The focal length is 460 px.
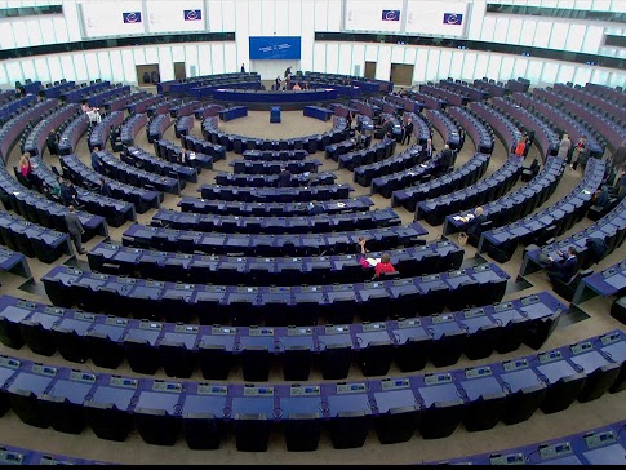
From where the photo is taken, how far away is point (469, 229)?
1560cm

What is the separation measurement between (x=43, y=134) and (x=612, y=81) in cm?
3566

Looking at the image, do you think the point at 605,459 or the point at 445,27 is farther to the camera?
the point at 445,27

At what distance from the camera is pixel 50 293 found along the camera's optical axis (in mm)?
11522

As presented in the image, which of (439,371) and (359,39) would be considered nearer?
(439,371)

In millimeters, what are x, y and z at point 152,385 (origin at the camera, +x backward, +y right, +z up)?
(-8401, -2979, -2794)

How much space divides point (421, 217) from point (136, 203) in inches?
426

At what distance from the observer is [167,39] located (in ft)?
125

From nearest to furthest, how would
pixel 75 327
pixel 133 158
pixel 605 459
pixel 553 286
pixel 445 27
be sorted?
pixel 605 459, pixel 75 327, pixel 553 286, pixel 133 158, pixel 445 27

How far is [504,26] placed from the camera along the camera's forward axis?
36129mm

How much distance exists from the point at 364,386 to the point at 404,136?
20301mm

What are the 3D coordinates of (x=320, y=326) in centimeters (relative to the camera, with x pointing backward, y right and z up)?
(-1092, 16, -214)

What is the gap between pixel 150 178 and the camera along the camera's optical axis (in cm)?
1899

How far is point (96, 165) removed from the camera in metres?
20.7

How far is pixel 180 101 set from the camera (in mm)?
32658

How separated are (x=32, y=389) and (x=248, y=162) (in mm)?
14824

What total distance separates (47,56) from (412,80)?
97.3ft

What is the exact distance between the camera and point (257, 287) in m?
11.7

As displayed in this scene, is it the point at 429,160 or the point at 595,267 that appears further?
the point at 429,160

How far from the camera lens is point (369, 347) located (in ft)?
31.7

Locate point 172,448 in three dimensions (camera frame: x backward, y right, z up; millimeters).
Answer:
(-8466, -2630, -3983)

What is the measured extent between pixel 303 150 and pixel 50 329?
56.1 feet

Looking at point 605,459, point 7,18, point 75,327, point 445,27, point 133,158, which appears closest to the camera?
point 605,459
